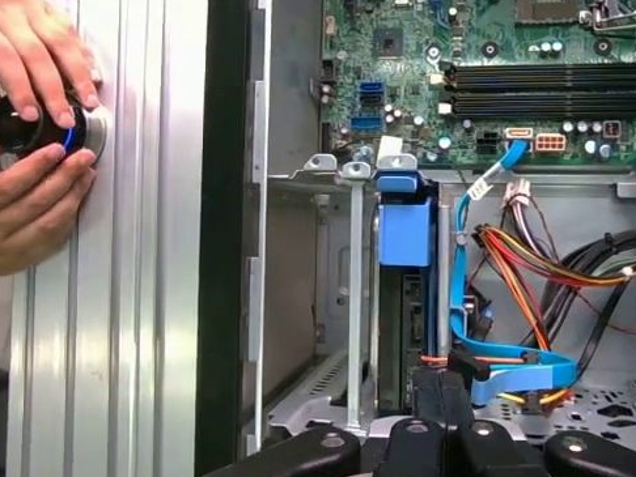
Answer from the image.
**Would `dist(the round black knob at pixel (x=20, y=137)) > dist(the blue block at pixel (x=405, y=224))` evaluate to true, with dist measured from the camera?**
yes

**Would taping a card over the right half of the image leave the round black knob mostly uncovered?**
yes

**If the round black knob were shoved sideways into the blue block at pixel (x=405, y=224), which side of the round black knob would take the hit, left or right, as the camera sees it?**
right

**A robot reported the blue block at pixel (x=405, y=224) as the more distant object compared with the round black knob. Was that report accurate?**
no

